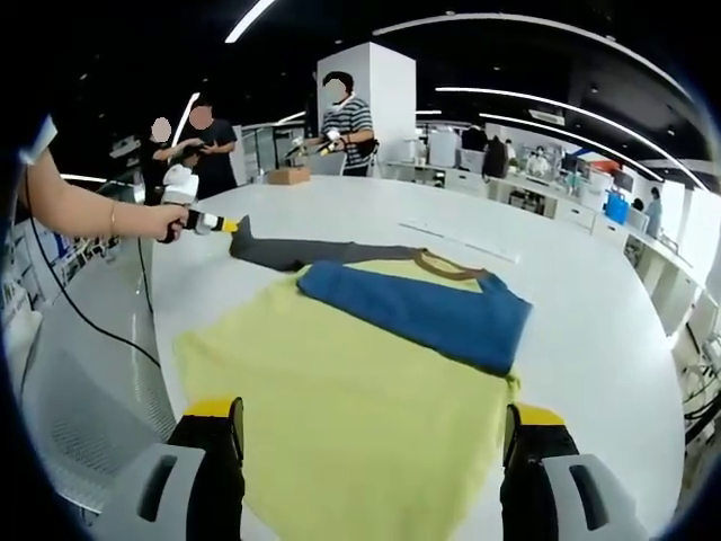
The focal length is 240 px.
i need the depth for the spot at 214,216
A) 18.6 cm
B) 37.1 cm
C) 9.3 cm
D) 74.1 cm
B)
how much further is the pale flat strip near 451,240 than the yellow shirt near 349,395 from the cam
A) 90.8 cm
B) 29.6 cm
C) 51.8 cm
B)
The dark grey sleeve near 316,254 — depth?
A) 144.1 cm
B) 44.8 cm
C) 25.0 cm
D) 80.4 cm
B)
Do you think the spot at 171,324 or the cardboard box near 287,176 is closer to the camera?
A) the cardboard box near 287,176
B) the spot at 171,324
B)
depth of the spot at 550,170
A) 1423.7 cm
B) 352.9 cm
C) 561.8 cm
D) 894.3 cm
B)
